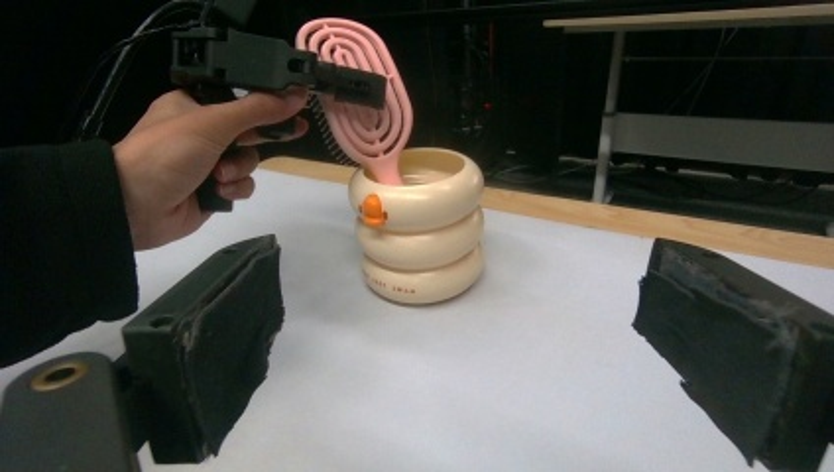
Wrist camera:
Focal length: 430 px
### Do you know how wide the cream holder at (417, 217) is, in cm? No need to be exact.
9 cm.

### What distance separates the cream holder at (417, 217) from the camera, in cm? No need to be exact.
29 cm.

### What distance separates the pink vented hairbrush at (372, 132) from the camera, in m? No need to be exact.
0.31 m.

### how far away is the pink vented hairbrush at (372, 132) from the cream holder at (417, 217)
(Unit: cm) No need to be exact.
7 cm.

